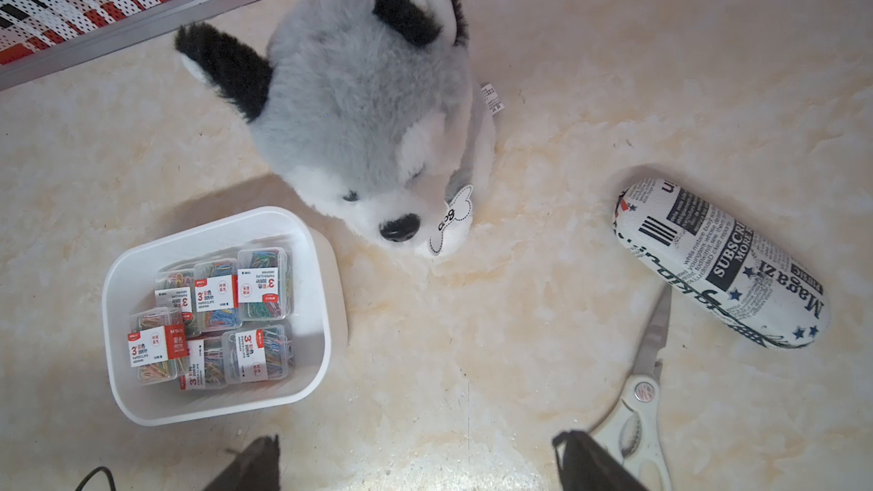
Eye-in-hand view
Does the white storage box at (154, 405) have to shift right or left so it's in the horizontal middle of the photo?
right
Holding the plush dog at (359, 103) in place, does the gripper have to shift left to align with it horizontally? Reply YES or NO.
YES.
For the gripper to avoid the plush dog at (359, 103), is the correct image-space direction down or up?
down
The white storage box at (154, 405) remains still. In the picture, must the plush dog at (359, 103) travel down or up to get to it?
down
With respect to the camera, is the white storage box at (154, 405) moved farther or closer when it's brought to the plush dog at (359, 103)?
closer
